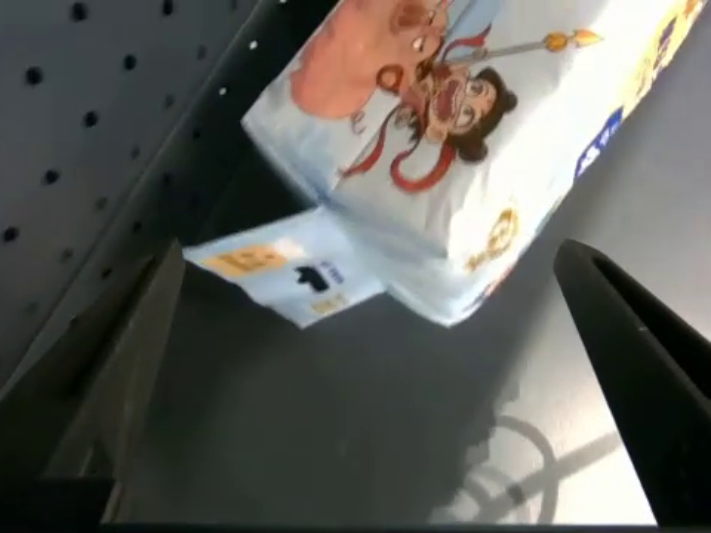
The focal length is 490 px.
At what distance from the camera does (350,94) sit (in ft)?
0.464

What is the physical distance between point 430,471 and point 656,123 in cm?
18.4

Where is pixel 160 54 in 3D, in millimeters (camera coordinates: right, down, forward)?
(-76, -82, 185)

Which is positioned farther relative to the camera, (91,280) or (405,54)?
(91,280)

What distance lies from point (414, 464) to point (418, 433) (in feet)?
0.043

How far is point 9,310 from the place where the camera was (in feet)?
0.606

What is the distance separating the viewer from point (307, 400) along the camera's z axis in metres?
0.227

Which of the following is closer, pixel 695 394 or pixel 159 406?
pixel 695 394

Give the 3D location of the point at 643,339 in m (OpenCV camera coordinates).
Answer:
(0.054, 0.014, 0.093)

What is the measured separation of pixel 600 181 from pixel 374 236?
140 mm

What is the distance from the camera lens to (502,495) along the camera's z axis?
196 mm

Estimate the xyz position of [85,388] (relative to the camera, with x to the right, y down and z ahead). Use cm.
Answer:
(-4.5, 2.0, 7.8)

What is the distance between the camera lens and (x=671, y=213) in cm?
20.9

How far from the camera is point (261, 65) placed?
0.232m

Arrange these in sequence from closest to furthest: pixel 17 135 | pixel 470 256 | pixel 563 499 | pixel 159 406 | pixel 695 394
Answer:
1. pixel 695 394
2. pixel 470 256
3. pixel 17 135
4. pixel 563 499
5. pixel 159 406

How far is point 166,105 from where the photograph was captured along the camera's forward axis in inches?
7.91

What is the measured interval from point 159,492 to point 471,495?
15.1 centimetres

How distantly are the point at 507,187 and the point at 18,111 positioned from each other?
0.502 ft

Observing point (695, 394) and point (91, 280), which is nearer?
point (695, 394)

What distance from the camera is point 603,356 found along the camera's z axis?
0.350 feet

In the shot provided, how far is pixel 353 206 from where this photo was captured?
0.131 metres

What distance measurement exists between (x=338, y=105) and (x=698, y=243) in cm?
16.2

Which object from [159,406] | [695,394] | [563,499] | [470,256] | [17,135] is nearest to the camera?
[695,394]
